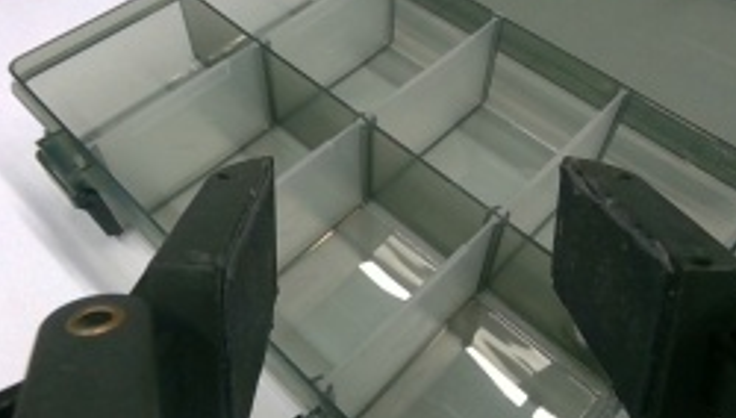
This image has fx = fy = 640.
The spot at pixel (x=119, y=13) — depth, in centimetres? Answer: roughly 21.5 centimetres
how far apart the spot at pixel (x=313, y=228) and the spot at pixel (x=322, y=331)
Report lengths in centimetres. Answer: roughly 3.2 centimetres
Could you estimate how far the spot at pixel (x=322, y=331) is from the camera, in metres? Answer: roughly 0.192 metres
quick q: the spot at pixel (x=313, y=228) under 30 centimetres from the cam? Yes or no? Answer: yes
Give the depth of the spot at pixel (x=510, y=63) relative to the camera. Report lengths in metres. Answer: roughly 0.223 metres
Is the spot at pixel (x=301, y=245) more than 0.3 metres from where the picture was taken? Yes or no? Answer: no
